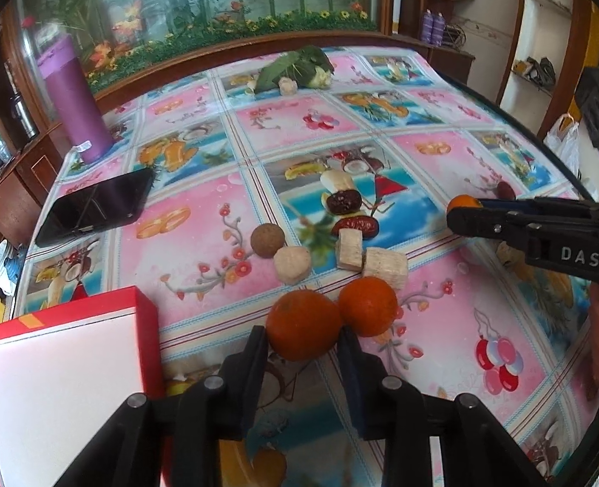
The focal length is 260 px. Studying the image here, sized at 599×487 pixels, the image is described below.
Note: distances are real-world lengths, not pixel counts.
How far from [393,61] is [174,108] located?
0.447 meters

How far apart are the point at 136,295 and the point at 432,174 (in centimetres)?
26.6

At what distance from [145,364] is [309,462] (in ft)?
0.331

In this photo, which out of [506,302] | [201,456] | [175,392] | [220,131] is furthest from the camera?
[220,131]

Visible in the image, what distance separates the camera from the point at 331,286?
163mm

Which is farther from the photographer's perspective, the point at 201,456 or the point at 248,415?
the point at 248,415

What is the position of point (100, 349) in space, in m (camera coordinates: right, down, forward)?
(-0.138, 0.069, 0.130)

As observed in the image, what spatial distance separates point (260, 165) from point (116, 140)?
1.002 feet

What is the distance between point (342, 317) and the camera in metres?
0.129

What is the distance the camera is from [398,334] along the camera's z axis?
0.462 ft

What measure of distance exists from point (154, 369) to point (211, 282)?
0.230 feet

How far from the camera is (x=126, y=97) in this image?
0.835 meters

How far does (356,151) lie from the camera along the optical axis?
0.248 m

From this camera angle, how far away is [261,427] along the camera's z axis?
0.369 ft

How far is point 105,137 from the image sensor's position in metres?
0.302

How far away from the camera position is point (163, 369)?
13.2 centimetres

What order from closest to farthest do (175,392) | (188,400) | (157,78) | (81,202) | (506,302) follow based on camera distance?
(188,400) → (175,392) → (506,302) → (81,202) → (157,78)

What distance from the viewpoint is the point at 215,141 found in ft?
0.909

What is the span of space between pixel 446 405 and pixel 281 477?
95 mm

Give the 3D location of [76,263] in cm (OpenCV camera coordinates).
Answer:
(-21.8, 1.4, 18.6)

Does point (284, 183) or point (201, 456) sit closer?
point (201, 456)

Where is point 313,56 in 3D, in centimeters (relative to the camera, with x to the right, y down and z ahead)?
(2.1, -29.0, 32.9)

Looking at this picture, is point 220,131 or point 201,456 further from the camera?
point 220,131
